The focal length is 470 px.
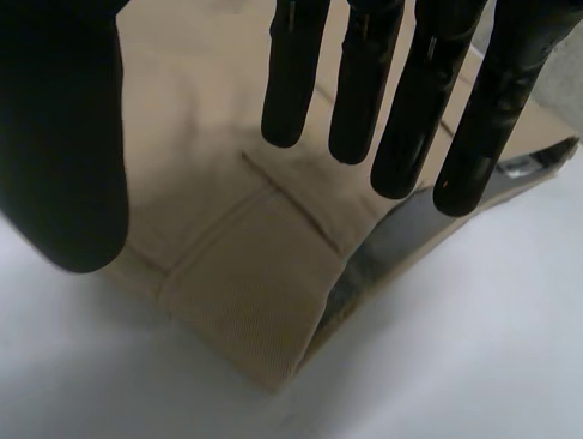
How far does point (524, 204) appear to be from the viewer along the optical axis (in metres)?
0.404

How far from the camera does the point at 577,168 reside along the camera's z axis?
496 millimetres

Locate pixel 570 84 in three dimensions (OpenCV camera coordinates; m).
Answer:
(0.326, -0.157, 0.552)

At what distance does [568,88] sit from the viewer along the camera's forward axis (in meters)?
0.554

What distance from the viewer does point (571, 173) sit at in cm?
48.2

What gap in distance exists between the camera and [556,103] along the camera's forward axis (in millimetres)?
565

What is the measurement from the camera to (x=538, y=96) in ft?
1.896

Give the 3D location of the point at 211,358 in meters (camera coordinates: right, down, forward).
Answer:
(-0.040, 0.069, 0.233)

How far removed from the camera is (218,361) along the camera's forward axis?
233 millimetres

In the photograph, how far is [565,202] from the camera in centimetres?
43.9

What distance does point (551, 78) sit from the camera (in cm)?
56.5
